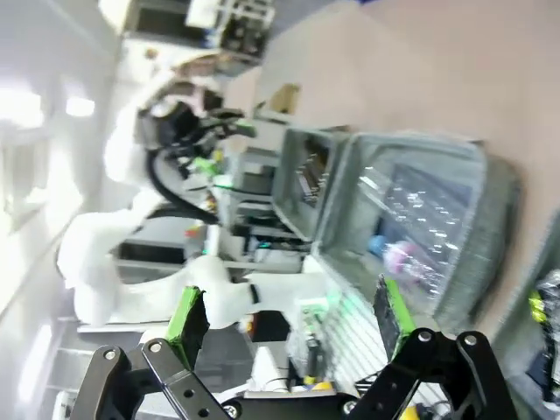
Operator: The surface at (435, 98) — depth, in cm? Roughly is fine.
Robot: about 44 centimetres
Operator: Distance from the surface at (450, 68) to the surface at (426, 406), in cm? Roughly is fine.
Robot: about 63 centimetres
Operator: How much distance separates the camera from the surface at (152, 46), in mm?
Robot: about 4331 millimetres
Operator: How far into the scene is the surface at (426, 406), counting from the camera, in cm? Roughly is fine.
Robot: about 52 centimetres
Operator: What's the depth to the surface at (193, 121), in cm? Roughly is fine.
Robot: about 50 centimetres
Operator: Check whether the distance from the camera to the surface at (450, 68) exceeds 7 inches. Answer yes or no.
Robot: yes
